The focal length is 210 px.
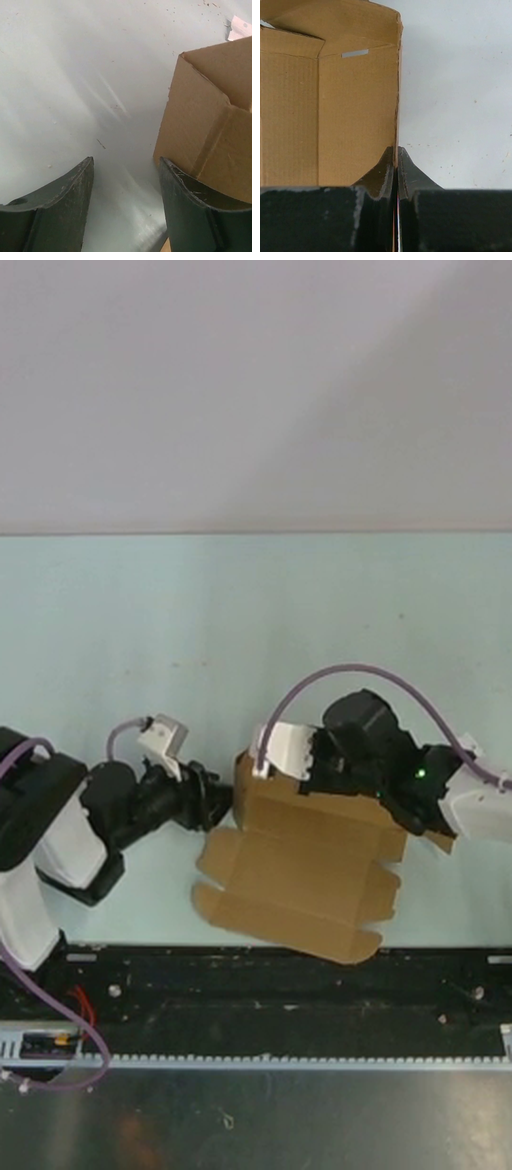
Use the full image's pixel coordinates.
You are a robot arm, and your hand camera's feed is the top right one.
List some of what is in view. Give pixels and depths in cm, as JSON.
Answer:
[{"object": "box", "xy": [332, 105], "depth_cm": 22.4}]

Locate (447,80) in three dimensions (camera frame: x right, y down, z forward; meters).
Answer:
(0.087, -0.064, 0.284)

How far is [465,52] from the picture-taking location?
0.29 metres

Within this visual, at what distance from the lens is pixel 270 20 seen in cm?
18.0

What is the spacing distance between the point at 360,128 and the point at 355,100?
3.0cm

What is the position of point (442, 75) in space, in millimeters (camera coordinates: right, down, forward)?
(79, -70, 279)

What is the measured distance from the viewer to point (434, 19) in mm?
262

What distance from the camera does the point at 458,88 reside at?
0.29 m

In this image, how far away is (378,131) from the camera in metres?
0.21

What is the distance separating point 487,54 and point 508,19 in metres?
0.08

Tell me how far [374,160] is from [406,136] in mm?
66

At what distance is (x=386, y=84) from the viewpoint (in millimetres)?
207

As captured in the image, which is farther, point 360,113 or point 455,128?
point 455,128

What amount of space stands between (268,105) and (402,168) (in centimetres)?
16.4

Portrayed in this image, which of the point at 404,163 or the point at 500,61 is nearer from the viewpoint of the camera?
the point at 404,163

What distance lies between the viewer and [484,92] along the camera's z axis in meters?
0.32

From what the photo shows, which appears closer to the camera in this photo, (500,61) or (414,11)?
(414,11)

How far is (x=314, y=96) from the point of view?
8.78 inches
